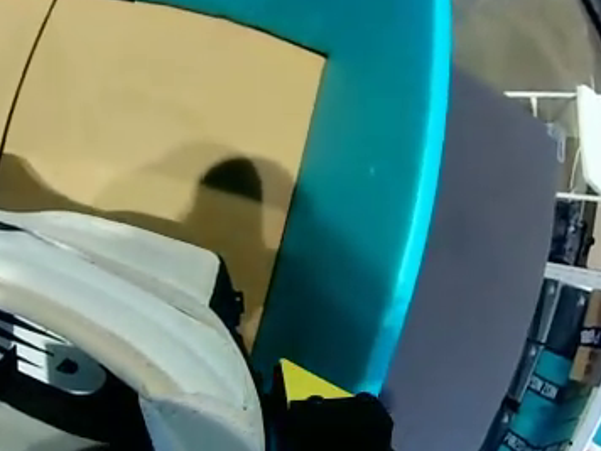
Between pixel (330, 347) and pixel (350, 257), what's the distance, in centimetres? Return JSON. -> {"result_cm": 3.8}
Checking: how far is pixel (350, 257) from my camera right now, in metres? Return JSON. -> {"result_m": 0.148}
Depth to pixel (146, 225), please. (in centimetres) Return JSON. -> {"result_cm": 21.2}
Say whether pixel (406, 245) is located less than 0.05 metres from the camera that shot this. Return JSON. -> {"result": false}
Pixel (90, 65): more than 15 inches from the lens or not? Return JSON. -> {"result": false}
